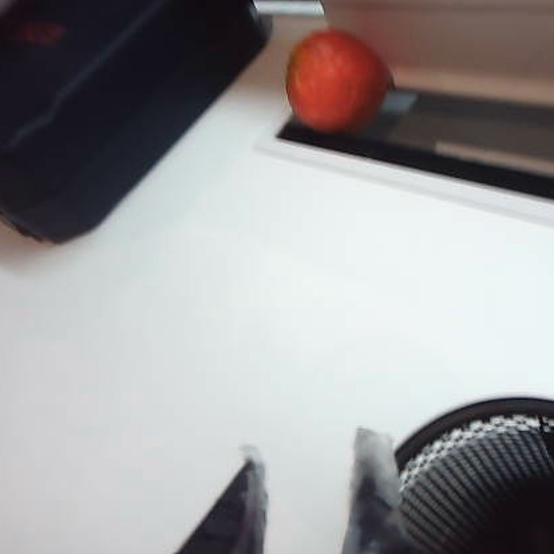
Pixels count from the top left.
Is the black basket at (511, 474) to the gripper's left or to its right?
right
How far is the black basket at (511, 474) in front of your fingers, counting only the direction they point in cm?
6.1
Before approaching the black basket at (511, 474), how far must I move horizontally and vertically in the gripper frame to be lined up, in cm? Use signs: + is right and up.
[5.4, -8.1]
